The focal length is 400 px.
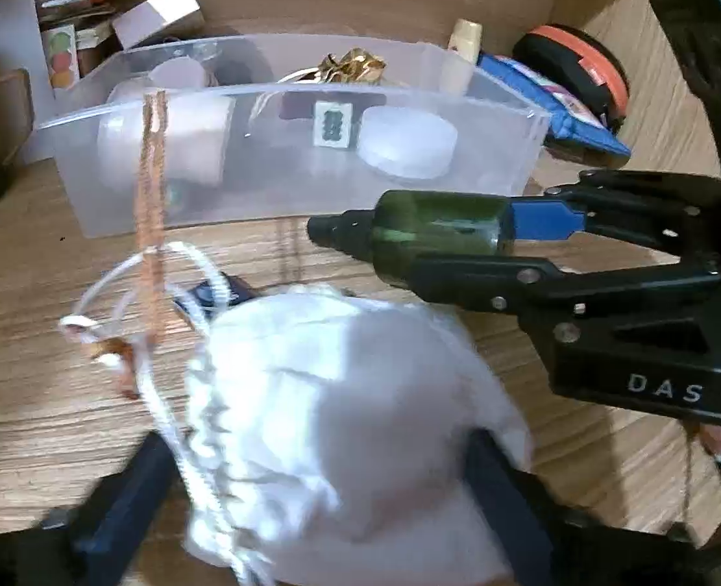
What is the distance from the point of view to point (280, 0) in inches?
12.17

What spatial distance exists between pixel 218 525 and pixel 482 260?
0.11 m

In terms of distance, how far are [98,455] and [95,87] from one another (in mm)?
209

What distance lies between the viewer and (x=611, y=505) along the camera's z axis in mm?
117

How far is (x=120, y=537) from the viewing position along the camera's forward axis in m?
0.06

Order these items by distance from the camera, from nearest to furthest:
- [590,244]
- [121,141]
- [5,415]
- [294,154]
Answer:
[5,415]
[121,141]
[294,154]
[590,244]

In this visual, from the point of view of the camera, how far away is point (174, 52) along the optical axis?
23.6 cm

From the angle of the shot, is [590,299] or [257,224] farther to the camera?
[257,224]

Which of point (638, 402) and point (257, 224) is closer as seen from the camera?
point (638, 402)

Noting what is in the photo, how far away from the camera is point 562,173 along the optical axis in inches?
12.98

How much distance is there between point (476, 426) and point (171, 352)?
0.361 ft

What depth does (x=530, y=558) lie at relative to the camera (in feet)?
0.20

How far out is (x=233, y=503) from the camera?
79mm

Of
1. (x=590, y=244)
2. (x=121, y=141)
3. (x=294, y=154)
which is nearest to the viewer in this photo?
(x=121, y=141)

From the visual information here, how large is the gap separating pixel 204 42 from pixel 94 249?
0.589 feet

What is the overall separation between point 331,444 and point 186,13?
333mm

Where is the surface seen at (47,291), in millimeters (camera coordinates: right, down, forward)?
(-146, -4, 146)

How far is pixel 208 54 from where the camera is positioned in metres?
0.24

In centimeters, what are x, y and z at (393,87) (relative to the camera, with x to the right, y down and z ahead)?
(1.7, -9.2, 16.3)

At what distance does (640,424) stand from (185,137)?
24.3 cm

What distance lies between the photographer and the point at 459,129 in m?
0.18

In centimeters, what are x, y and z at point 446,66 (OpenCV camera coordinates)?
(7.1, -17.8, 27.3)

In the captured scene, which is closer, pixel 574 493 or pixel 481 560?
pixel 481 560
